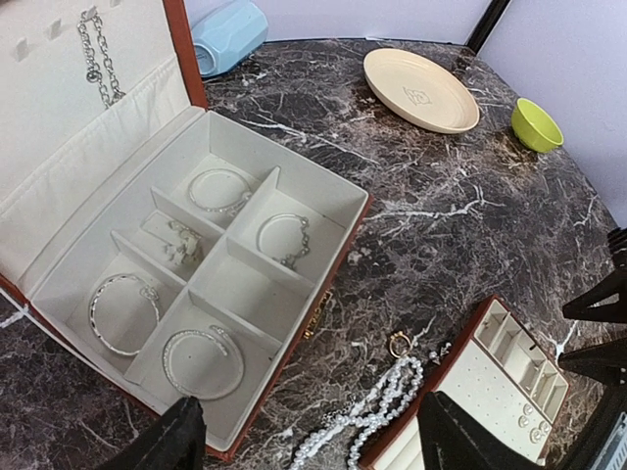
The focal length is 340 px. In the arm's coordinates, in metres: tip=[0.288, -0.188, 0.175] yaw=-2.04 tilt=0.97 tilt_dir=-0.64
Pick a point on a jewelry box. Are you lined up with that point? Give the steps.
Jewelry box: at (174, 245)
Spot straight below the gripper: (260, 414)
Gap right in the image ≈ -0.081 m
Gap up in the image ≈ 0.131 m
Image right, in the arm's axes = (cos(yaw), sin(yaw)) = (cos(-2.04), sin(-2.04)) = (-0.452, -0.892)
Image up, in the arm's axes = (-sin(yaw), cos(yaw)) = (0.892, -0.452)
Move = gap right × image right + gap up × image up = -0.081 × (-0.452, -0.892) + 0.131 × (0.892, -0.452) = (0.153, 0.013) m
Target = tip + move = (0.288, -0.188) + (0.153, 0.013) = (0.441, -0.175) m
Length of the move = √(0.153² + 0.013²) = 0.154 m
Lined up (within 0.02 m)? 0.154 ≥ 0.02, so no
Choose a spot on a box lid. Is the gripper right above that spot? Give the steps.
Box lid: at (66, 144)
Spot straight below the gripper: (260, 414)
Gap right in the image ≈ -0.158 m
Gap up in the image ≈ 0.148 m
Image right, in the arm's axes = (cos(yaw), sin(yaw)) = (cos(-2.04), sin(-2.04)) = (-0.452, -0.892)
Image up, in the arm's axes = (-sin(yaw), cos(yaw)) = (0.892, -0.452)
Move = gap right × image right + gap up × image up = -0.158 × (-0.452, -0.892) + 0.148 × (0.892, -0.452) = (0.203, 0.074) m
Target = tip + move = (0.288, -0.188) + (0.203, 0.074) = (0.491, -0.114) m
Length of the move = √(0.203² + 0.074²) = 0.216 m
Lined up (within 0.02 m)? 0.216 ≥ 0.02, so no
